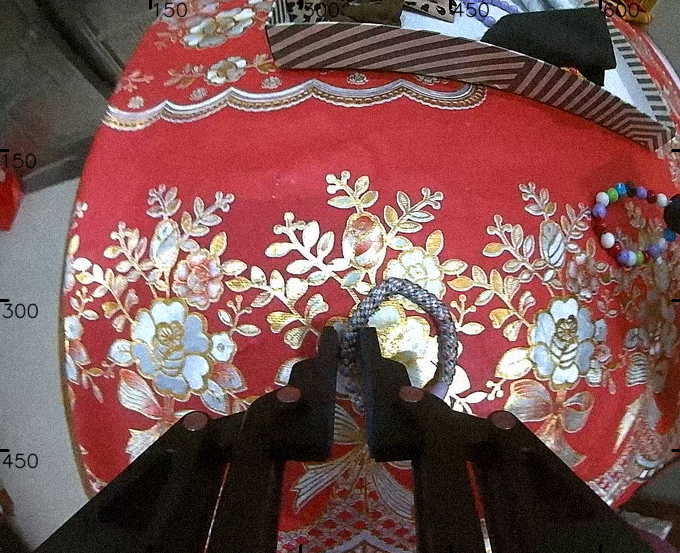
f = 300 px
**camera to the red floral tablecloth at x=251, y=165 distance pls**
about 14.5 cm

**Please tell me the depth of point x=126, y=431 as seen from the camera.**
about 12.7 cm

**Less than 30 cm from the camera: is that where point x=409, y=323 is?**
yes

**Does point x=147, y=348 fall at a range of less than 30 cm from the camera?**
yes

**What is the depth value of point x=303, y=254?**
about 13.8 cm

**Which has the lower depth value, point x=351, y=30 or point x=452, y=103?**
point x=351, y=30

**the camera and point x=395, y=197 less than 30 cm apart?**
yes

